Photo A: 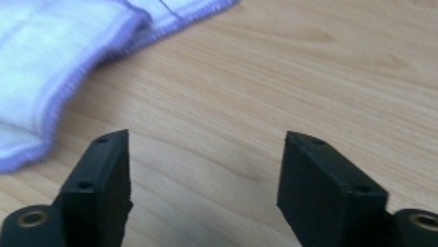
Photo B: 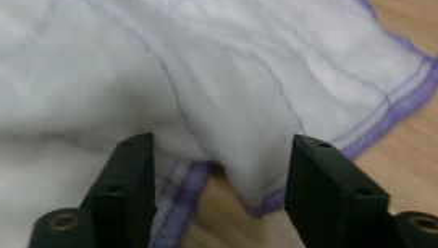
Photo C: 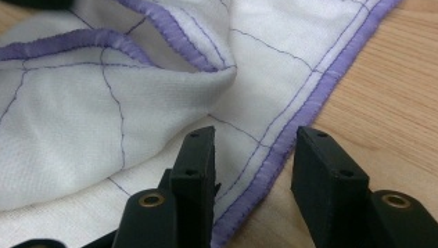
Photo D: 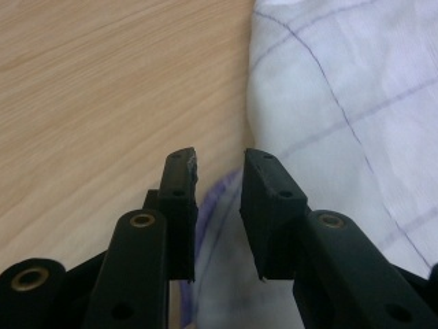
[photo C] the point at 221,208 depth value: 10.5 centimetres
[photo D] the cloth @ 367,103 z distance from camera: 14.7 centimetres
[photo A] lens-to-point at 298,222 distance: 9.1 centimetres
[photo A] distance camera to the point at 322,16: 20.1 centimetres
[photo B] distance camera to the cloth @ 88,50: 10.5 centimetres
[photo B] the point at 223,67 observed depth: 11.2 centimetres
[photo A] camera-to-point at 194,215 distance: 12.6 centimetres
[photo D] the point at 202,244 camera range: 10.2 centimetres
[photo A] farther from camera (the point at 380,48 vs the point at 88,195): The point at 380,48
